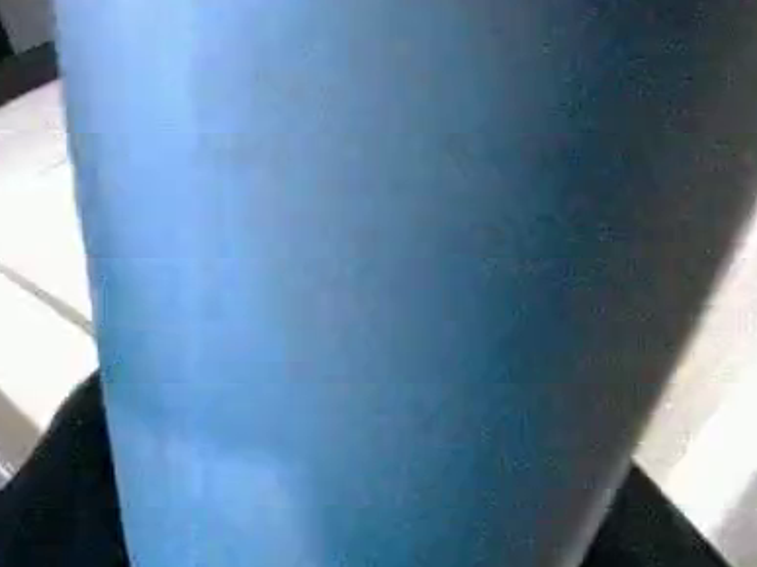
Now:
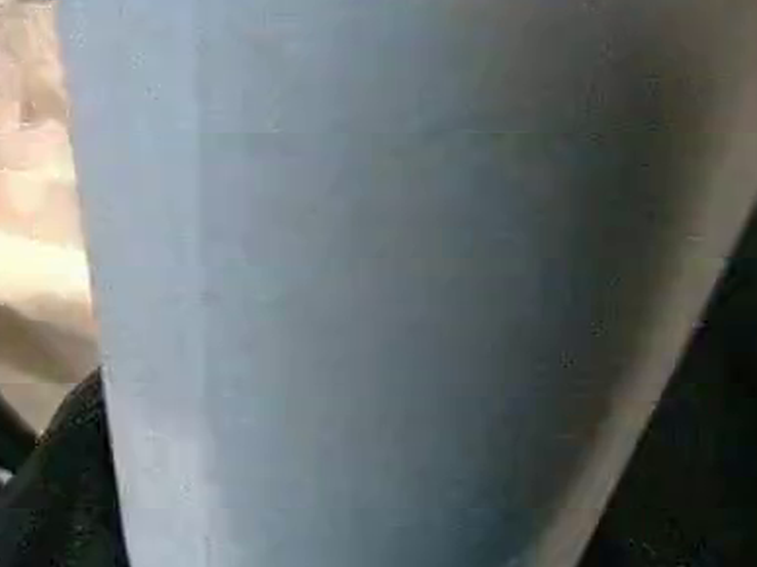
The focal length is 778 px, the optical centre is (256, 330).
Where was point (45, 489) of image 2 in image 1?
on the gripper
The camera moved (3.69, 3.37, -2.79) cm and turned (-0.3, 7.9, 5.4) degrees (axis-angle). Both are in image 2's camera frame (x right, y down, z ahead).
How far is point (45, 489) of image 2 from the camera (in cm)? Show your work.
Match in image 1: it moves with the camera, so can't triangulate
Depth ≈ 7.6 cm
